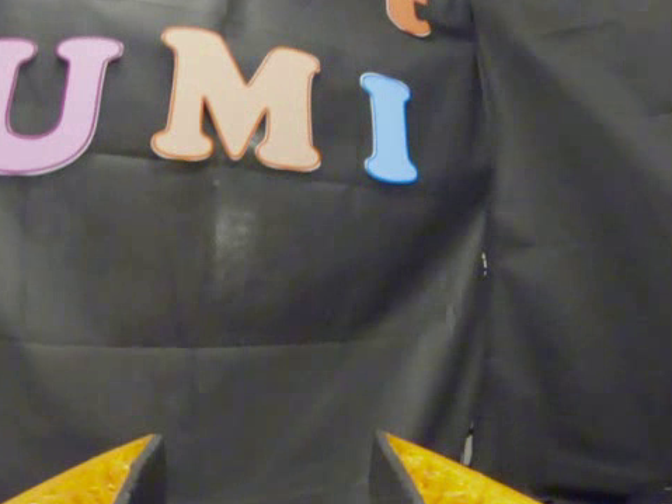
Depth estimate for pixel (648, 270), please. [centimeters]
94.6 centimeters

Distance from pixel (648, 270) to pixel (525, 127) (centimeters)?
55.9 centimeters

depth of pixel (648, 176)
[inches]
37.7 inches

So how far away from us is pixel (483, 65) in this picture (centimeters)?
128.8 centimeters

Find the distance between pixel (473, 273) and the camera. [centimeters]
111.6 centimeters

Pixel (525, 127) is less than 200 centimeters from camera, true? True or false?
True

